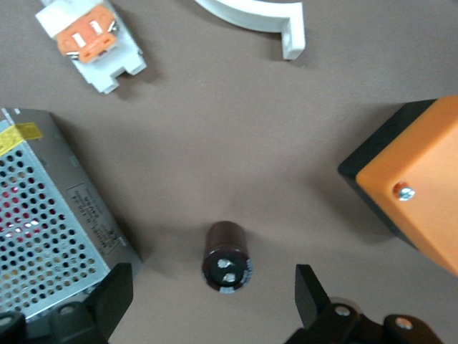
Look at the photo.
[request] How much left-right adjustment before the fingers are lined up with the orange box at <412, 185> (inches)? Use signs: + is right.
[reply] +4.0
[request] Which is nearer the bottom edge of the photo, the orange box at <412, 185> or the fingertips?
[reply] the fingertips
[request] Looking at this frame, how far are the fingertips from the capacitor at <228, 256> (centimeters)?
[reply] 1.7
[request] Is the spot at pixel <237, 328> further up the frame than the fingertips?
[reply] no
